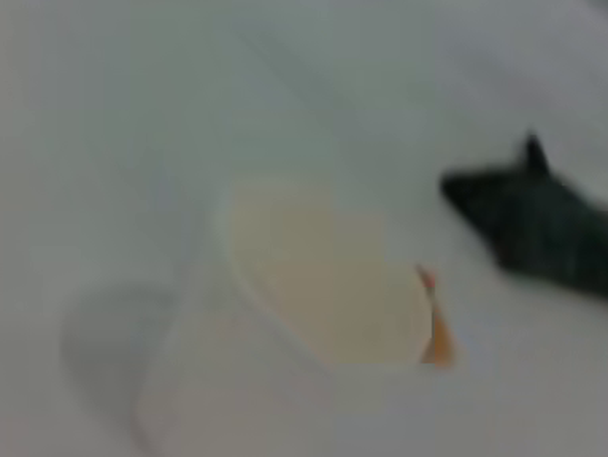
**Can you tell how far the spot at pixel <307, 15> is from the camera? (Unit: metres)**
0.613 metres.

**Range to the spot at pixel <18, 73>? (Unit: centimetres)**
41.1 centimetres.

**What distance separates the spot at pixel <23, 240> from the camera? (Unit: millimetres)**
342 millimetres.

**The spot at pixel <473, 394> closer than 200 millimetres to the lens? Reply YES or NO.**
NO.

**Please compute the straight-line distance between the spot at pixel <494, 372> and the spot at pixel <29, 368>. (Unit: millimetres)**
216 millimetres.

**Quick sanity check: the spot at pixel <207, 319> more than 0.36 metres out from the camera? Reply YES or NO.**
NO.

